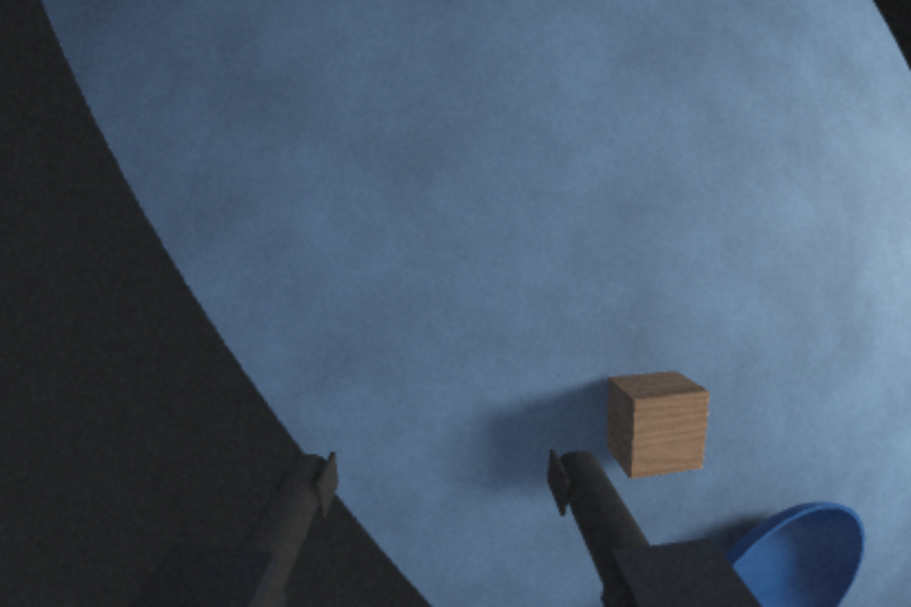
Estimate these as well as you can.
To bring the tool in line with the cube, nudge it right.
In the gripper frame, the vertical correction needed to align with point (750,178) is 0.110 metres up.
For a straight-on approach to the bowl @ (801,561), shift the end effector 0.276 metres right and 0.149 metres down.
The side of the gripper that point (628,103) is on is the right.
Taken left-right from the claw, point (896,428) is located 0.352 metres right.
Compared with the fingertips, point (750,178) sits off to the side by 0.173 metres right.
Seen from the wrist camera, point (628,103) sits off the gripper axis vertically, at 0.141 metres up.
